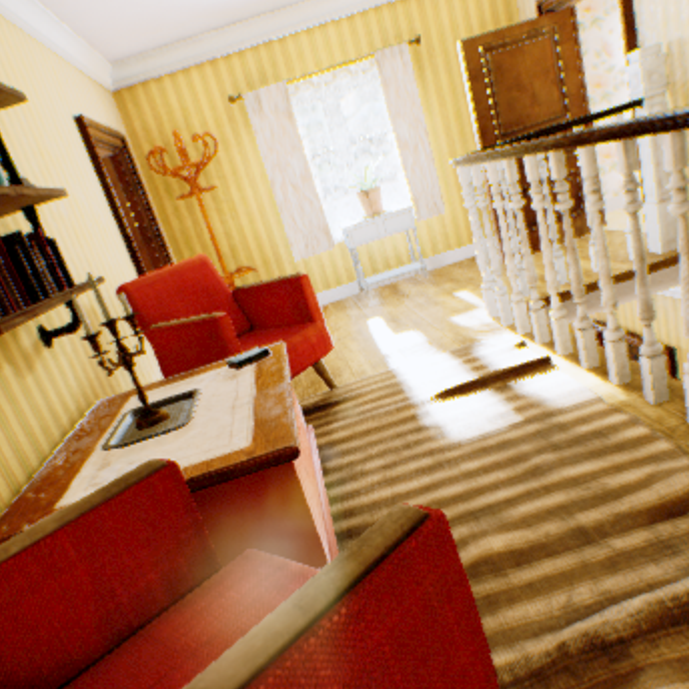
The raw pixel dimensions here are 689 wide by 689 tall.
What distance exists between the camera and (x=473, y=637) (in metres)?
1.04

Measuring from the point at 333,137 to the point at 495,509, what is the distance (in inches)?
251

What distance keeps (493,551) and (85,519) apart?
140 cm

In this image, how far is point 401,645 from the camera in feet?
3.02

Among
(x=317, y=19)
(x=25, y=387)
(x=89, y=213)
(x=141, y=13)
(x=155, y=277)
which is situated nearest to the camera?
(x=25, y=387)

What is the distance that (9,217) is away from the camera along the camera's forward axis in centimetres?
336

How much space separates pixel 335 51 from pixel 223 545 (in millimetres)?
6883

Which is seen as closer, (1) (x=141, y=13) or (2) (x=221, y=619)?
(2) (x=221, y=619)

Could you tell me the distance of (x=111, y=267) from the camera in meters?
4.96

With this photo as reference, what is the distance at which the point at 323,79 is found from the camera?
307 inches

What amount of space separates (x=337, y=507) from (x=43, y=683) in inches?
66.3

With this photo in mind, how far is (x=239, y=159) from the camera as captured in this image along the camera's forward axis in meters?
7.85

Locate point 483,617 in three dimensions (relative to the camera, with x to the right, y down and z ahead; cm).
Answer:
(44, 87, 193)

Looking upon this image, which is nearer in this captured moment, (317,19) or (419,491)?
(419,491)

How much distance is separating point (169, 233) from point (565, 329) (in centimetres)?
537

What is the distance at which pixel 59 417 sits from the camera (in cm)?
306

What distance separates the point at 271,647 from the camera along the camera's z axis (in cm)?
79

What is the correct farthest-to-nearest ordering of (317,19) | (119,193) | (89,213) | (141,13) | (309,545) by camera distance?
(317,19), (119,193), (141,13), (89,213), (309,545)

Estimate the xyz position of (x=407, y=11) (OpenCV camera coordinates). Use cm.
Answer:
(70, -366, 776)

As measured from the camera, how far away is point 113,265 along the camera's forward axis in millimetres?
5035

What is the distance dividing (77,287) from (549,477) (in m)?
2.23

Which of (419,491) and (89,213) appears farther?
(89,213)

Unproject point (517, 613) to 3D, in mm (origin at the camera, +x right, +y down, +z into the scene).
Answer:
(541, 845, 1909)
